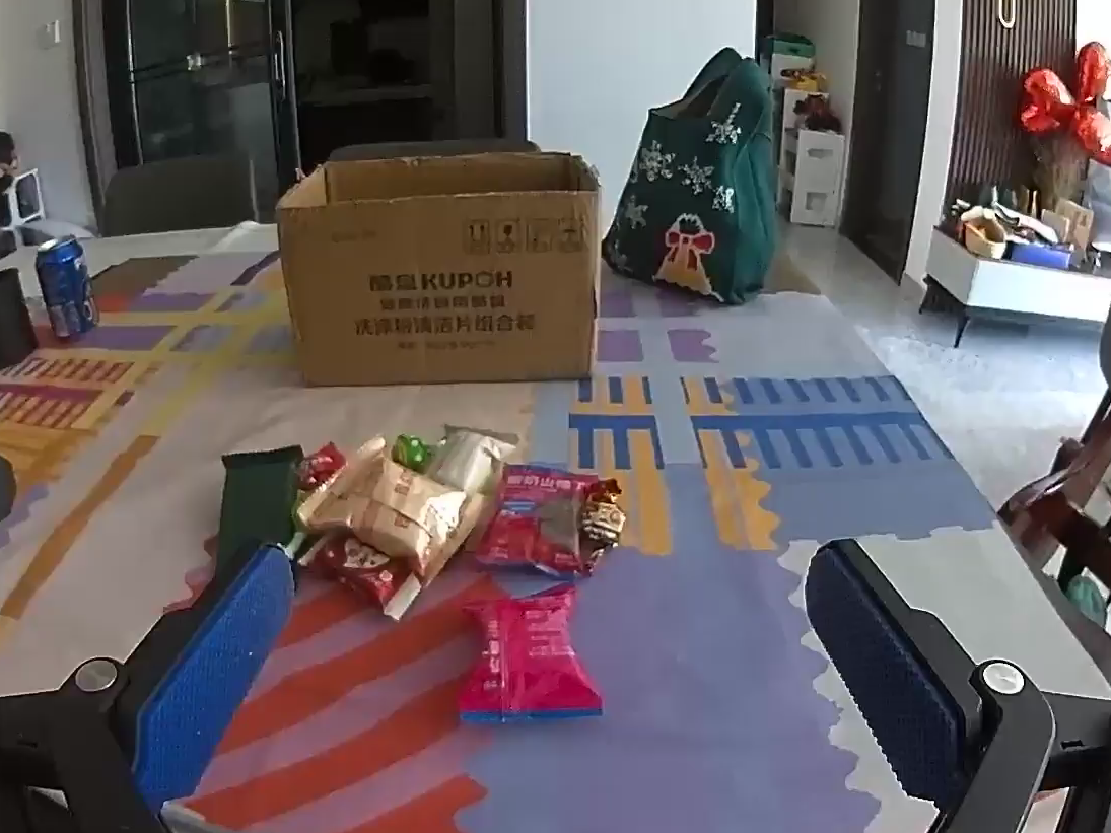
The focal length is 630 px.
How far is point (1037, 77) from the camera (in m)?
1.788
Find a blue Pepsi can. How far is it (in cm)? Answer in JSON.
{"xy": [64, 277], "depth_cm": 52.6}
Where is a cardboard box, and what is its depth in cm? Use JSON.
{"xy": [425, 268], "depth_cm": 42.7}
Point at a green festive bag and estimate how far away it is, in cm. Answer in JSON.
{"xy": [695, 222], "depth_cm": 58.0}
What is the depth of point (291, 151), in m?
1.722
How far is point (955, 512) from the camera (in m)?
0.327
